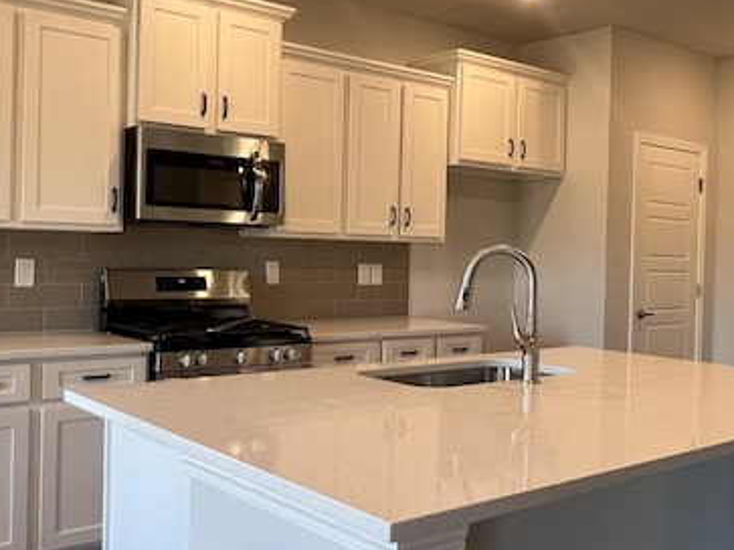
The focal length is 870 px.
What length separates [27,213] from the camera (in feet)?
10.9

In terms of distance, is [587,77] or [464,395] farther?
[587,77]

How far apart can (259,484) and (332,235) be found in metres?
2.94

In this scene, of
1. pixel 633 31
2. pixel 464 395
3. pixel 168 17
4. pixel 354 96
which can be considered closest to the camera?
pixel 464 395

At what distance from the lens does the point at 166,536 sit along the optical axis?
194cm

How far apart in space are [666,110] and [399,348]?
2553 mm

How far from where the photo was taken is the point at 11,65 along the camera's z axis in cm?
325

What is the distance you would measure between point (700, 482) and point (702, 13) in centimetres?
301

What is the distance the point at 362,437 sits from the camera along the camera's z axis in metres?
1.71

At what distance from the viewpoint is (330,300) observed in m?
4.72

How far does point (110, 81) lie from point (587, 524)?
8.05 feet

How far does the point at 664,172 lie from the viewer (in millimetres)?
5544

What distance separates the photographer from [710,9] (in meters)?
4.73

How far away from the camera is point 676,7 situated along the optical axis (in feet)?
15.4

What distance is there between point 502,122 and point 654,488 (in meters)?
2.80

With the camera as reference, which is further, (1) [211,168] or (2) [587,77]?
(2) [587,77]

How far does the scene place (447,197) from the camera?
522cm

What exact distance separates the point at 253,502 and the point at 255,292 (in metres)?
2.87

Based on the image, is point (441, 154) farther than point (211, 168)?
Yes

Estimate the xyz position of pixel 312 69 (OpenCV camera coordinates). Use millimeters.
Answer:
(-266, -1003, 4219)

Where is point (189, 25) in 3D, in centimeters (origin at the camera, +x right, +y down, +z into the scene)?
(-75, -105, 362)

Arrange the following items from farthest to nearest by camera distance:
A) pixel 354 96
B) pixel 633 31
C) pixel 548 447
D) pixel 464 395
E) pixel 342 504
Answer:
1. pixel 633 31
2. pixel 354 96
3. pixel 464 395
4. pixel 548 447
5. pixel 342 504

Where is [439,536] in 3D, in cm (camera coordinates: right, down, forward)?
(11, 39, 129)
